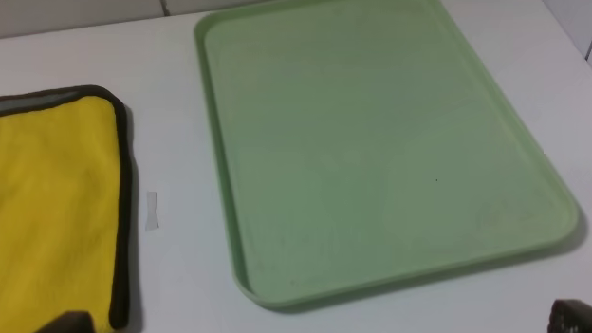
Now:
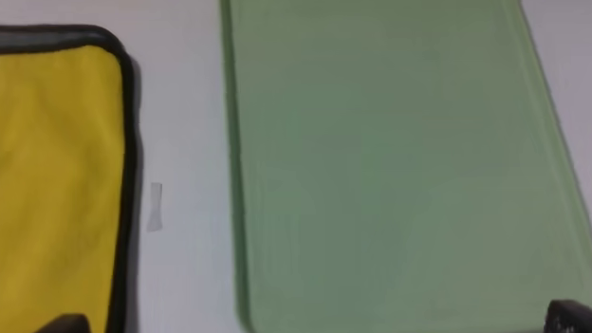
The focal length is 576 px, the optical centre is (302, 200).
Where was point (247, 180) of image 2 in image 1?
[234, 178]
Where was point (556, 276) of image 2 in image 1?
[530, 213]
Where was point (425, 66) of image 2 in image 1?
[379, 76]
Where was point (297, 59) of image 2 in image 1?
[268, 86]
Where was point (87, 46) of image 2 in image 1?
[84, 98]
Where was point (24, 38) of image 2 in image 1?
[27, 101]
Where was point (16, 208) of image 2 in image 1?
[22, 226]
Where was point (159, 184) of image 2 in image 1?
[154, 192]
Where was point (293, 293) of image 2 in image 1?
[288, 260]
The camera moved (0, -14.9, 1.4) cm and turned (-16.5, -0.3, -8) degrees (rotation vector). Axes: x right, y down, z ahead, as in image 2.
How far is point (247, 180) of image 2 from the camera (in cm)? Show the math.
Same point in image 1: (234, 178)
Lens distortion: small
Corrected for the turn = (234, 178) rotated by (16.5, 0.3, 8) degrees = (249, -4)
Parallax in y = -4 − 180 = -184 px
Pixels from centre = -4 − 200 = -204 px
Depth = (focal length × move down − pixels from centre × move ahead) / parallax = (576 × (-14.9) − (-204) × 1.4) / (-184) = (-8582.4 − (-285.6)) / (-184) = -8296.8 / (-184) = 45.1 cm
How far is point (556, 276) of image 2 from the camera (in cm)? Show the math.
Same point in image 1: (530, 213)
Lens distortion: small
Corrected for the turn = (530, 213) rotated by (16.5, 0.3, 8) degrees = (548, 77)
Parallax in y = 77 − 276 = -199 px
Pixels from centre = 77 − 200 = -123 px
Depth = (focal length × move down − pixels from centre × move ahead) / parallax = (576 × (-14.9) − (-123) × 1.4) / (-199) = (-8582.4 − (-172.2)) / (-199) = -8410.2 / (-199) = 42.3 cm
